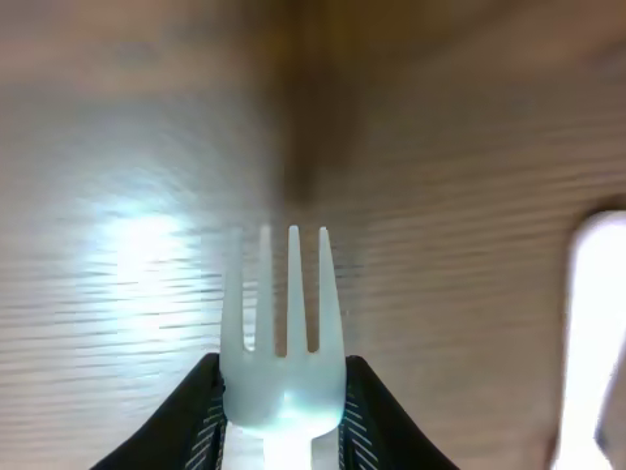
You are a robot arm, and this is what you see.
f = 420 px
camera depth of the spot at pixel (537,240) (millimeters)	152
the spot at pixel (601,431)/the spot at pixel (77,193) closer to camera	spot at pixel (77,193)
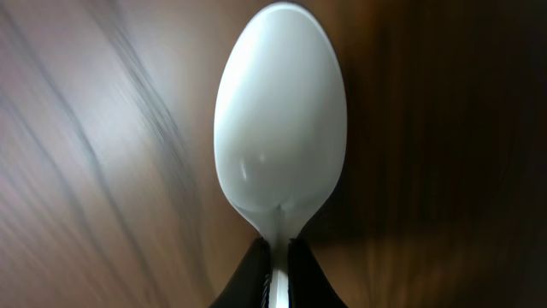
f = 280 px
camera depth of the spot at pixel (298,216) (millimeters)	90
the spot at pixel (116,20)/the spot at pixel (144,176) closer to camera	spot at pixel (116,20)
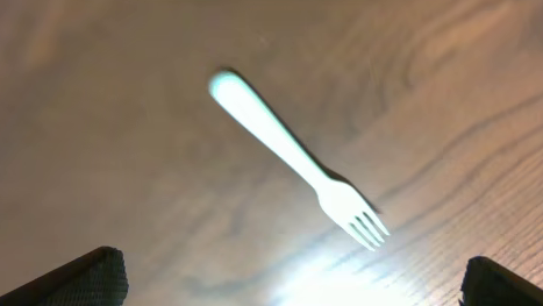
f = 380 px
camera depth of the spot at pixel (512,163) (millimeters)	268
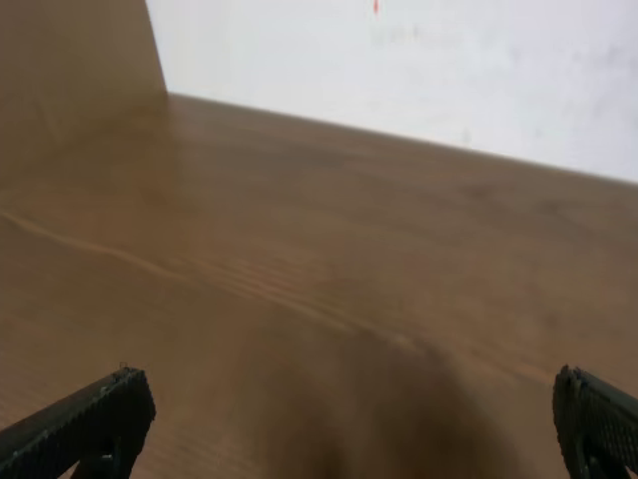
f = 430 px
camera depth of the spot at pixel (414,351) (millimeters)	342
